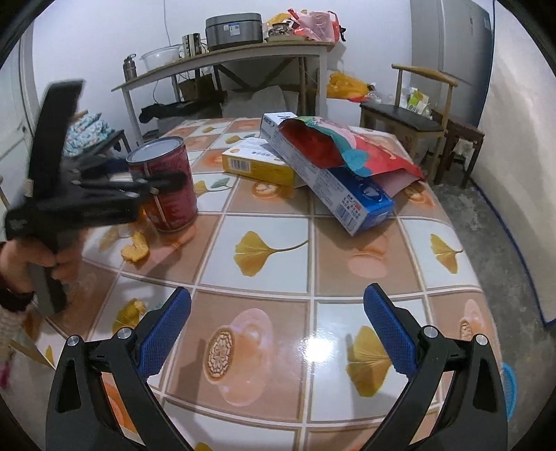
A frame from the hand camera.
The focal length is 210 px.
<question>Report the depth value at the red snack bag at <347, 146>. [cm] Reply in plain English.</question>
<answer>The camera sees the red snack bag at <347, 146> at a depth of 16.5 centimetres.</answer>
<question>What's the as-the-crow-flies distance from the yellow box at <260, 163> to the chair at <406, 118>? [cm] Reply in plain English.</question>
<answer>Between the yellow box at <260, 163> and the chair at <406, 118>, the distance is 99.8 centimetres.</answer>
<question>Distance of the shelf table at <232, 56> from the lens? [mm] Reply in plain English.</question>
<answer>From the lens, the shelf table at <232, 56> is about 694 millimetres away.</answer>
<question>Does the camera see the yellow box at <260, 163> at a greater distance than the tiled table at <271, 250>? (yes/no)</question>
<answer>yes</answer>
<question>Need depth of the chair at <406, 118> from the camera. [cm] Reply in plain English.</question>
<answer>Looking through the camera, the chair at <406, 118> is about 82.8 centimetres away.</answer>
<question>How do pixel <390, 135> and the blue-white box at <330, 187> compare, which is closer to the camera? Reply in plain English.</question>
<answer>Of pixel <390, 135> and the blue-white box at <330, 187>, nearest the camera position is the blue-white box at <330, 187>.</answer>
